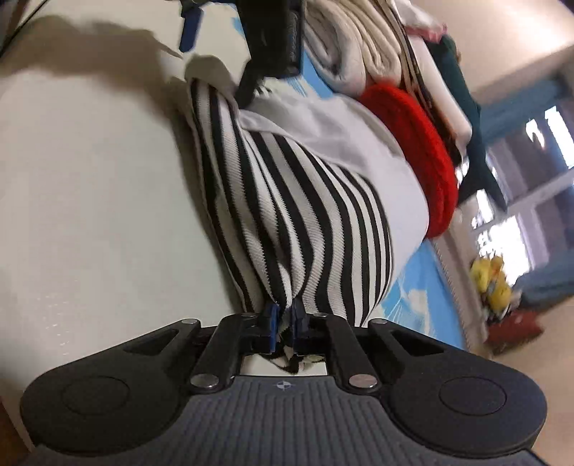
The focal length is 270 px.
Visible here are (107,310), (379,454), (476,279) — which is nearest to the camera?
(379,454)

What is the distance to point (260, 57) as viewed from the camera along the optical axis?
0.533 feet

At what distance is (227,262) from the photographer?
6.92 inches

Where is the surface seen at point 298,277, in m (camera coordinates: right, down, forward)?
(0.007, 0.020, 0.150)

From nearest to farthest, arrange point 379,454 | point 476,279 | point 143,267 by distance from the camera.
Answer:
point 379,454
point 143,267
point 476,279

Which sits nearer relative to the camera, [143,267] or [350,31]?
[143,267]

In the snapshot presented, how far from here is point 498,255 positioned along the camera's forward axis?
4.157ft

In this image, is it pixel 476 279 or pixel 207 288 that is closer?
pixel 207 288

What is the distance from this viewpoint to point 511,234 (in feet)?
5.652

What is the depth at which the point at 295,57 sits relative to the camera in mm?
152

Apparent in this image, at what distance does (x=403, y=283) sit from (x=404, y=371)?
1.587 ft

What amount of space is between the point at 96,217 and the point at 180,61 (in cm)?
22.0

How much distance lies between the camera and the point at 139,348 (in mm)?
69

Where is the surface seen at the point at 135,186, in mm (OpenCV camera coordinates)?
(-94, -35, 146)

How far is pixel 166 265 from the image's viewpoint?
0.144m

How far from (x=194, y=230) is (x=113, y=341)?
9.1cm

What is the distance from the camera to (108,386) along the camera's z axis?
4.6 cm

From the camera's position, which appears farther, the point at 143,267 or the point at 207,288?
the point at 207,288

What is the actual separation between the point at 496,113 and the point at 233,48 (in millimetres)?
2273

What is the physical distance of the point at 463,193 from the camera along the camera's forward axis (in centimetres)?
92.1

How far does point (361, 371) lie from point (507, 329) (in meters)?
1.717

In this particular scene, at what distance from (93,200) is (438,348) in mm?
173

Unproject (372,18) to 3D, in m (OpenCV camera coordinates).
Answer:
(0.340, -0.885, 0.743)
